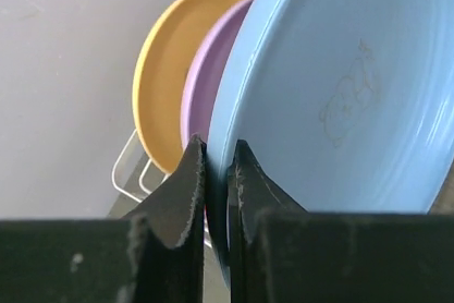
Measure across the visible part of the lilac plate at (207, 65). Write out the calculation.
Real size ≈ 11.2 cm
Edges: (183, 146), (229, 9)
Size in pixels = sqrt((229 - 183)^2 + (146 - 9)^2) = 145 px
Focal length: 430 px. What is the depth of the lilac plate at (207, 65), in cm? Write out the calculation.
Depth = focal length * real size / size in pixels = 430 * 11.2 / 145 = 33.2 cm
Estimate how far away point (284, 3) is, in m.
0.116
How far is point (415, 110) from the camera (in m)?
0.241
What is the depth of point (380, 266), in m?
0.032
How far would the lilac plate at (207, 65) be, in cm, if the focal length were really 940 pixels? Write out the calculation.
Depth = focal length * real size / size in pixels = 940 * 11.2 / 145 = 72.6 cm
